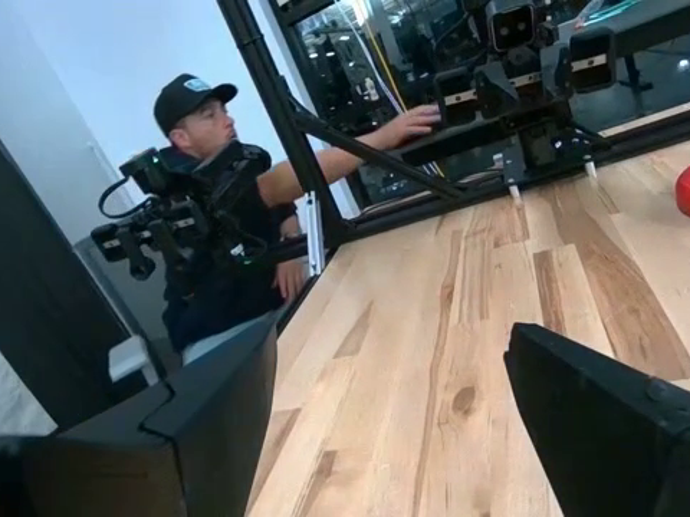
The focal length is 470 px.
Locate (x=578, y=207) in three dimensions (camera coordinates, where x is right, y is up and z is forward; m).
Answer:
(0.291, 0.063, 0.580)

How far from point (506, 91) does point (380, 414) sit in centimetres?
36.4

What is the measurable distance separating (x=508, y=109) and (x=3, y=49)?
73.43 inches

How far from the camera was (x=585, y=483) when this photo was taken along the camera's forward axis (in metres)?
0.076

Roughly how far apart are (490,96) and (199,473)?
0.537 m

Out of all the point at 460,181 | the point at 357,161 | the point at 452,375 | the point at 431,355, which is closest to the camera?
the point at 452,375

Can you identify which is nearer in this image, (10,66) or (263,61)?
(263,61)

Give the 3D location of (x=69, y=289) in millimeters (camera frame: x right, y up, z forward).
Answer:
(-999, -113, 1717)

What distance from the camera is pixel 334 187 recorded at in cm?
82.0

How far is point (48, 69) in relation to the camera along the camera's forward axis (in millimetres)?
1705

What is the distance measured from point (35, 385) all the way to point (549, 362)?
184.4 cm

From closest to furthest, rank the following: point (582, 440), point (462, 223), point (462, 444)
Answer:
point (582, 440), point (462, 444), point (462, 223)

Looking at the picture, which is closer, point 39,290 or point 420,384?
point 420,384

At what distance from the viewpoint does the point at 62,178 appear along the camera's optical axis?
1.817m

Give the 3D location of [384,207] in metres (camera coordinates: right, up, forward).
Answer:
(0.071, 0.090, 0.837)

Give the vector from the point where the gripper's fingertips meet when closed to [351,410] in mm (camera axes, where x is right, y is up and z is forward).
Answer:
(-6, -111, 294)

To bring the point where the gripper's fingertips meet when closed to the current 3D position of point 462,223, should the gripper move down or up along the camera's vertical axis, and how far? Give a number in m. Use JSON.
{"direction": "up", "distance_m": 0.071}

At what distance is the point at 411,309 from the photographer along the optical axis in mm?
520

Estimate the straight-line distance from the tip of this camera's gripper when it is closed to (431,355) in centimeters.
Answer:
33.4

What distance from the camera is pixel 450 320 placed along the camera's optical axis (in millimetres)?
468

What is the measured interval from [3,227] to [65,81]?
59.1 cm

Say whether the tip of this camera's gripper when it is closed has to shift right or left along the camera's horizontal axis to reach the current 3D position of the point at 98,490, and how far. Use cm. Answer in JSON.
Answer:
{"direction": "left", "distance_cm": 3.6}

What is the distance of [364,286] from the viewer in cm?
63.0

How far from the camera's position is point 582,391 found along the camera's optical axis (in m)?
0.076

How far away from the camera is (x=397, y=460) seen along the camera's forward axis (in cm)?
33.1

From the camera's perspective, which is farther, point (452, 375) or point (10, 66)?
point (10, 66)

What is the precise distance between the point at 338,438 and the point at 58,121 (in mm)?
1864
